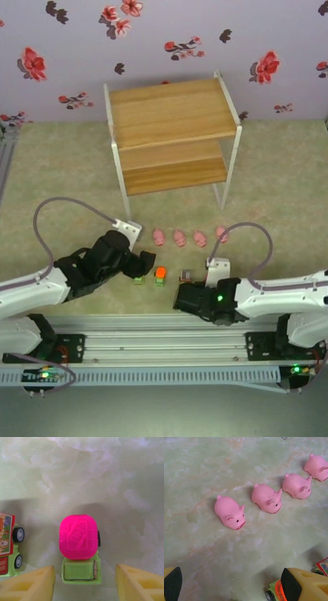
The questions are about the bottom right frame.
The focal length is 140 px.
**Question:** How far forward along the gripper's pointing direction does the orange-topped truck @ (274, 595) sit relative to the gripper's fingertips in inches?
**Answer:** 1.1

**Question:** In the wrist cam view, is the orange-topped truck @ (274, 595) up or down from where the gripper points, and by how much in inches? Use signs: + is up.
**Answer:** -2.9

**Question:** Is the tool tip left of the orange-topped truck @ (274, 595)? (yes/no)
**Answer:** yes

